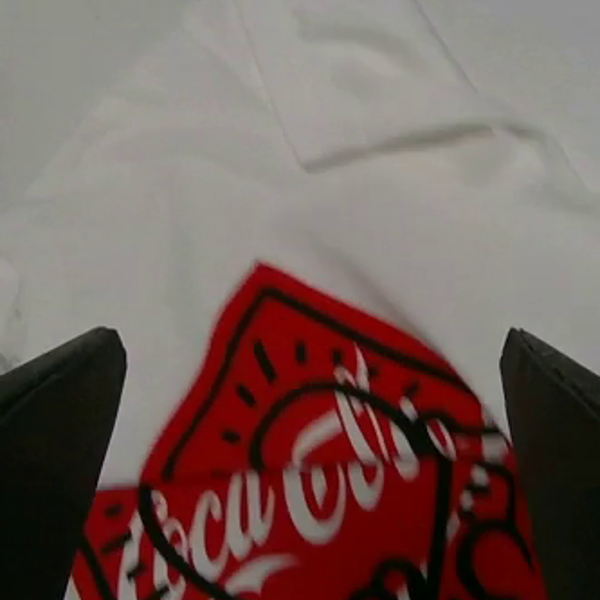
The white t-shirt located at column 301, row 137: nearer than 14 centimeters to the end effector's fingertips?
No.

